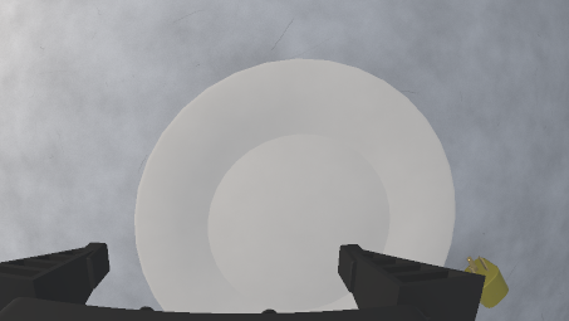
- In this picture, how far from the camera is the plate near (288, 190), in cm?
= 28.3
- How far does the charger near (493, 281) lie from the point of view of this shot, in cm?
= 28.1
- In this image, is the spot at (48, 28) over 20 cm away from the camera? Return a boolean.
= True
- How far is the spot at (320, 98) from where the picture was taken, in cm?
= 26.9
- The spot at (334, 160): less than 20 cm from camera? Return a boolean.
= False
- distance from camera to the spot at (391, 19), in cm?
= 28.0
- depth from camera for the spot at (65, 90)
Report lengths in cm.
= 25.6
- Estimate the camera's range to the spot at (97, 304). Report lengths in cm.
= 28.1
